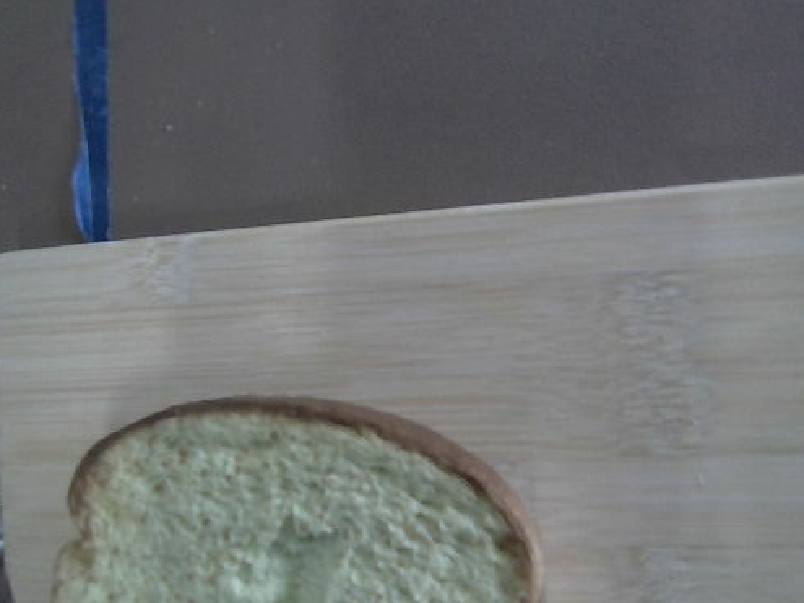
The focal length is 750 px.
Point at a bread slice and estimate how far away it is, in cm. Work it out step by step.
Location: (311, 563)
Endpoints: (57, 565), (540, 565)
Apparent size = 540 − 57 = 483 px
True size ≈ 10.6 cm
Distance from the camera = focal length × true size ÷ apparent size = 750 × 10.6 ÷ 483 = 16.5 cm
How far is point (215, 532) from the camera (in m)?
0.159
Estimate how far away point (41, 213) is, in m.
0.210
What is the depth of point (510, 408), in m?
0.165
